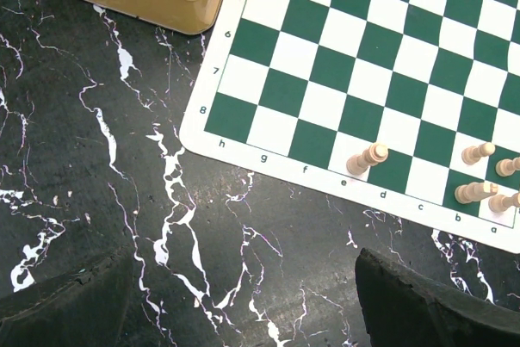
Is 20 inches more than the distance from the fingertips to the board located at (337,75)? Reply YES or NO. -> YES.
In the direction the gripper is pointing, how far off is the small round-headed tan pawn located at (474,152)? Roughly is fine. -> 7 inches.
Measured only along the gripper's pointing direction, how far away from the fingertips is the tan box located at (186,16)? Roughly is fine. -> 9 inches.
Do we move right or left to line up with the small round-headed tan pawn located at (474,152)? -> Right.
How big is the sideways gap from the hand to the tan box, and which way? Roughly is fine. -> 2 inches left.
